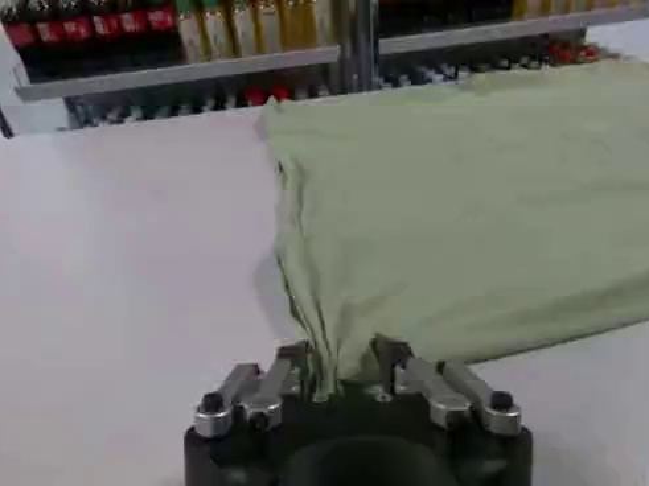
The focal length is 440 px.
How far back from the lens is the spot at 171,267?
A) 28.9 cm
B) 18.1 cm
A

What's the depth to the spot at 118,308?
A) 52.5 cm
B) 26.0 cm
B

Estimate how far the spot at 124,295 lies from the spot at 144,260 in the physical scene.
A) 5.7 cm
B) 3.4 cm
B

